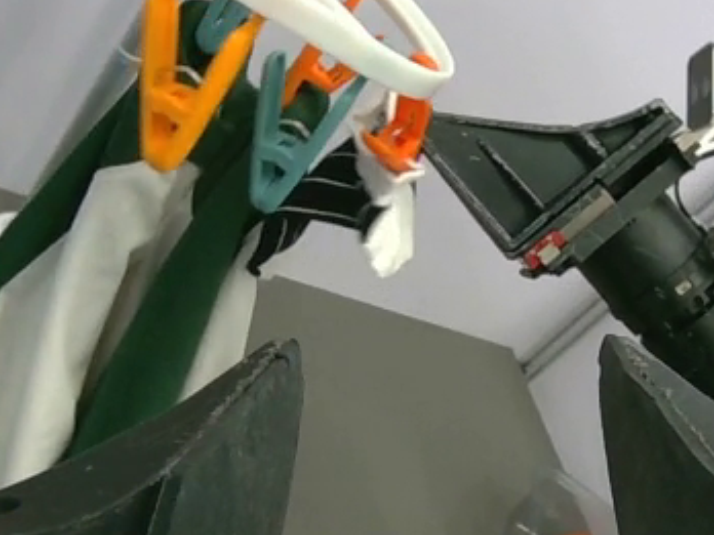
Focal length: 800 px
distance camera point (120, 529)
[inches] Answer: 2.8 in
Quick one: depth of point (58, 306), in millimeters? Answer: 385 mm
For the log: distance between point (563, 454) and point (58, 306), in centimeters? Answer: 94.9 cm
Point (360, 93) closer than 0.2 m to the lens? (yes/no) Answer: no
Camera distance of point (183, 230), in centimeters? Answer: 38.9 cm
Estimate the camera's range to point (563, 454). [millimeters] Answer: 1181 mm
